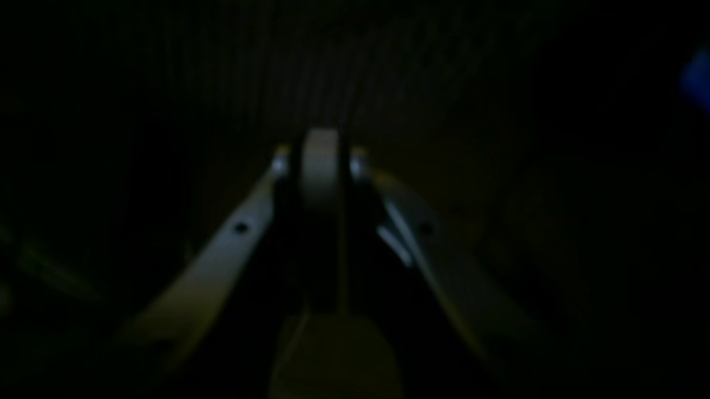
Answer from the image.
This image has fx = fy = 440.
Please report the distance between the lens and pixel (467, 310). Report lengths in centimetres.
6.4
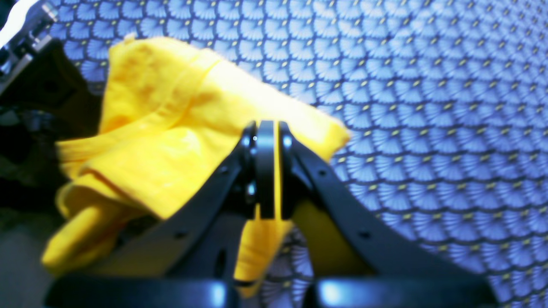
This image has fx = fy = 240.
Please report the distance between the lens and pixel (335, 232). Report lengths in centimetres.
6.2
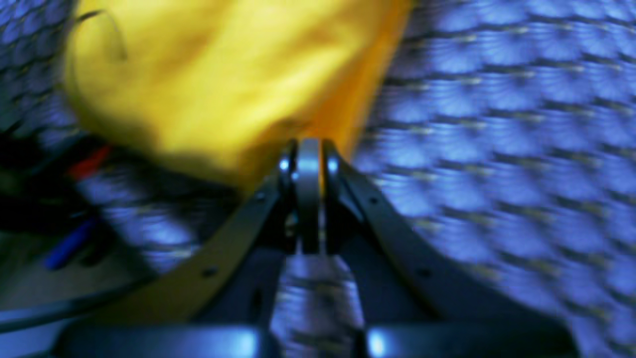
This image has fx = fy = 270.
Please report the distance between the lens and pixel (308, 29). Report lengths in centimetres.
10.4
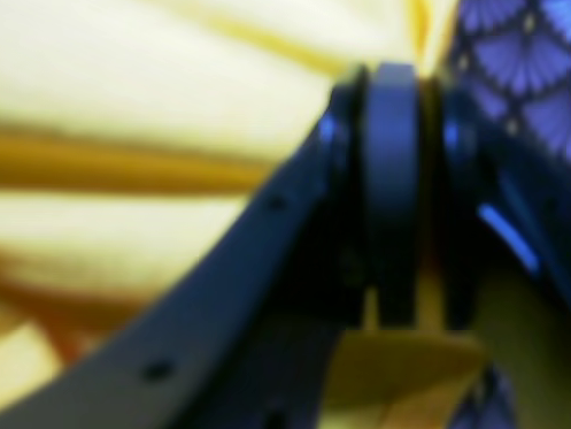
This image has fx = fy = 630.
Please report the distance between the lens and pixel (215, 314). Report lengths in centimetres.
6.8
